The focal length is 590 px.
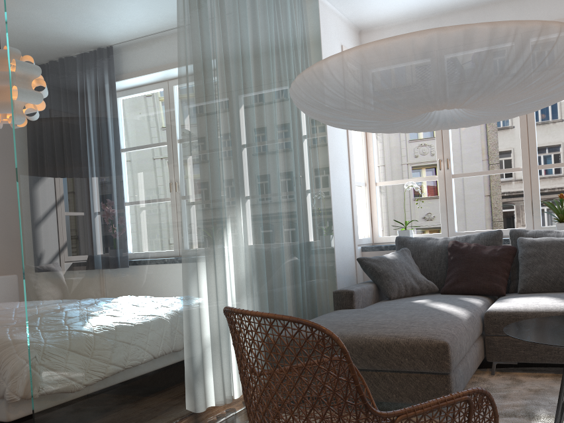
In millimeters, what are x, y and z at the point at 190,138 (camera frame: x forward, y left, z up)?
(2955, 455, 366)

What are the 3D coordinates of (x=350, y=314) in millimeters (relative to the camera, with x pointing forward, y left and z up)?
(3485, -412, -621)

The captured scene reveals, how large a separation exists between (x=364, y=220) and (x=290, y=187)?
58.6 feet

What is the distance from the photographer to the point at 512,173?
190 feet

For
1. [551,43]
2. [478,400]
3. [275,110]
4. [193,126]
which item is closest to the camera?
[478,400]

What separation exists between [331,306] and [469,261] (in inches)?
41.9

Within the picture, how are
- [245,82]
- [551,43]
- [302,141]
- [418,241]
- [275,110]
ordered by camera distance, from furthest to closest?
[418,241] > [302,141] > [275,110] > [245,82] > [551,43]

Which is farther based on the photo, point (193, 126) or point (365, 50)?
point (193, 126)

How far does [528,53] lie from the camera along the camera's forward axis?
219cm

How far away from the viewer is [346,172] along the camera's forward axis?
4925 millimetres

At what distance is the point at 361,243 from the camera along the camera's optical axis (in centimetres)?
512

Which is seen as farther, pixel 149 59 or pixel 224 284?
pixel 224 284

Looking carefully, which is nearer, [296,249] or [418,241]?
[296,249]

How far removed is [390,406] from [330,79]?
67.2 inches

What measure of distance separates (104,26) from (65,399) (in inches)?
58.8

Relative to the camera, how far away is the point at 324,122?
9.96 ft

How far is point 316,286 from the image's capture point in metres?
4.19

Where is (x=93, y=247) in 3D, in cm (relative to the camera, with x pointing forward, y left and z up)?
(230, 74, -14)

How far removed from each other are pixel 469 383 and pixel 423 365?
2.75 feet

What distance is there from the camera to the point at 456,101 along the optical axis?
2.49 metres

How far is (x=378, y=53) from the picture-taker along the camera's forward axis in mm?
2248

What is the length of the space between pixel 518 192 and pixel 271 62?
58.3 m

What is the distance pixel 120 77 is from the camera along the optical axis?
253 cm
